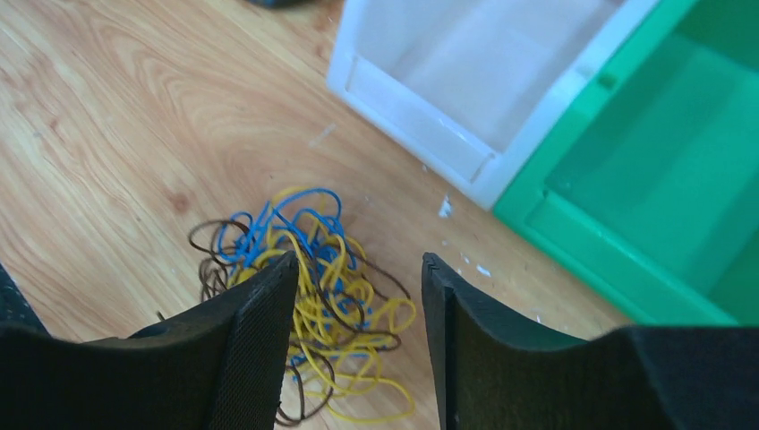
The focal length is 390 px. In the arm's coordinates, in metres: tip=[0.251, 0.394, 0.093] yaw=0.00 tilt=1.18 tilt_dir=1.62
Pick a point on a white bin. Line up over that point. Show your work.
White bin: pixel (464, 72)
Going straight down, the gripper lands at: (384, 286)
Gap right in the picture ≈ 0.055 m
Gap up in the picture ≈ 0.136 m
Picture right, in the arm's axes = (cos(yaw), sin(yaw)) = (cos(0.00), sin(0.00)) = (1.000, 0.000)
Picture up, in the arm's axes = (-sin(yaw), cos(yaw)) = (0.000, 1.000)
Move = gap right × picture right + gap up × picture up = 0.055 × (1.000, 0.000) + 0.136 × (0.000, 1.000) = (0.055, 0.136) m
New position = tip + move = (0.251, 0.394) + (0.055, 0.136) = (0.306, 0.530) m
Length of the move = √(0.055² + 0.136²) = 0.147 m
Lined up before the move (within 0.02 m)? 0.147 ≥ 0.02, so no
